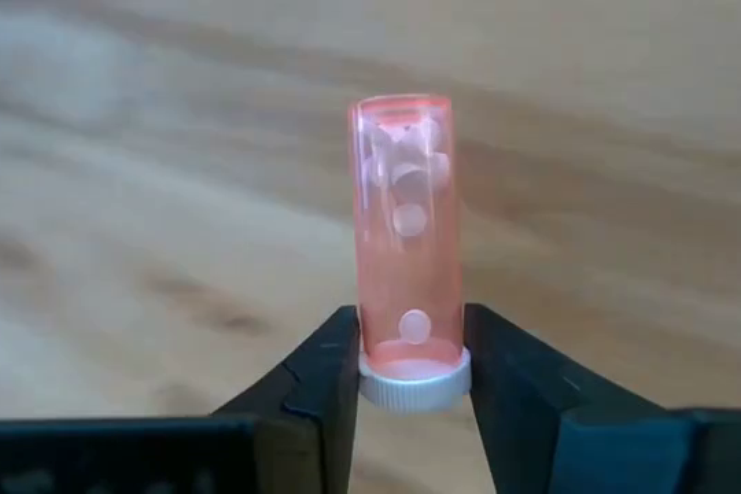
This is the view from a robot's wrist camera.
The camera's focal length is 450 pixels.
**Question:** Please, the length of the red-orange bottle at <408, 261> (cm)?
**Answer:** 6.4cm

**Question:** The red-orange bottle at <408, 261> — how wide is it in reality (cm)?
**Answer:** 2.2cm

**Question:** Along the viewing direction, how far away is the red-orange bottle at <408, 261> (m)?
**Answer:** 0.092m

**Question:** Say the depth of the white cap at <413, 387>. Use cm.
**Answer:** 8.6cm

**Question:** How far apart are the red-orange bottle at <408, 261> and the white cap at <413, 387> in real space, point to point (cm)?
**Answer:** 2.5cm

